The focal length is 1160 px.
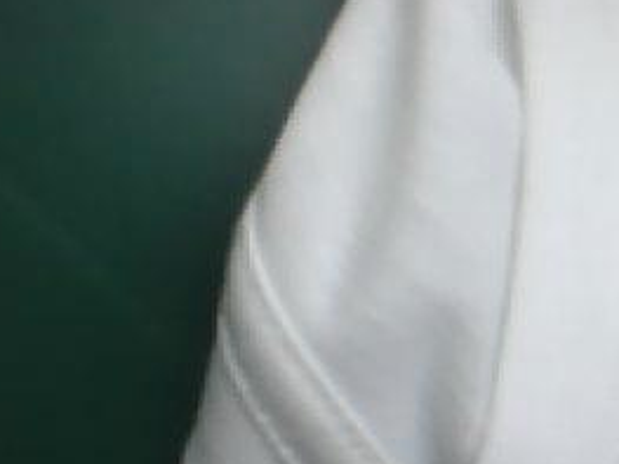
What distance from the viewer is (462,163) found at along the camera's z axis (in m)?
0.135

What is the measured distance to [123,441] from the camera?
5.52 inches

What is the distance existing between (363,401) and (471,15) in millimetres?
47

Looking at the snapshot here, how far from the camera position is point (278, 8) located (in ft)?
0.461

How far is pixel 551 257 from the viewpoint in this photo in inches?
5.31

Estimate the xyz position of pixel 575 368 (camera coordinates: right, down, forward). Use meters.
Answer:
(0.030, 0.016, 0.132)

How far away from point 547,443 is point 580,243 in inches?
0.93

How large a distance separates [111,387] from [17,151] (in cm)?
3.0

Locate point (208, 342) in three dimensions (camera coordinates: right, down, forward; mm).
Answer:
(-12, 13, 141)

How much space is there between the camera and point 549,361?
13.2cm

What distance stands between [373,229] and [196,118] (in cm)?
2.6

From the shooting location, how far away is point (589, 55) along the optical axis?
138mm

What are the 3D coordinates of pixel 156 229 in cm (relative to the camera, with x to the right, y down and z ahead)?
(-1.8, 0.0, 14.0)

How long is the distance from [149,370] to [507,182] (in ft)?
0.158

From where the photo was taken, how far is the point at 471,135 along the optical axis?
0.136m

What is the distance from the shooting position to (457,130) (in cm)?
13.5

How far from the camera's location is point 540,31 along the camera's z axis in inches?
5.41

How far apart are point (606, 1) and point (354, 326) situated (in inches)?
1.89
